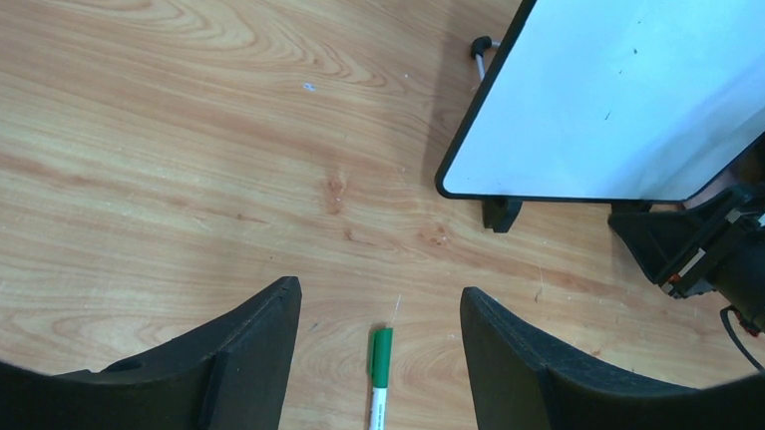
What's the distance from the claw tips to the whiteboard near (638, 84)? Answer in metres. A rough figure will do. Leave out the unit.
0.24
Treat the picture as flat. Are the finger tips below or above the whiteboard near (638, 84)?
below
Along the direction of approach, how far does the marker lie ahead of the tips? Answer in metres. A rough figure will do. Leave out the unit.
0.06
